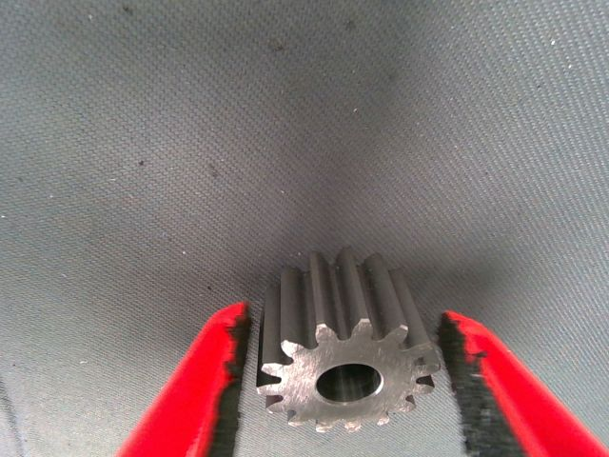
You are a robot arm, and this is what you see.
What is the direct line distance between the spot at pixel (361,100) and the spot at pixel (231,60)? In inches, please.

~1.0in

Range to the spot at pixel (105,293)? In inches, please.

~3.7in

For this image, determine the depth of the spot at pixel (231,60). In inches, please.

~2.6in

Distance of the spot at pixel (69,372) from the lens? In inches, please.

~4.4in

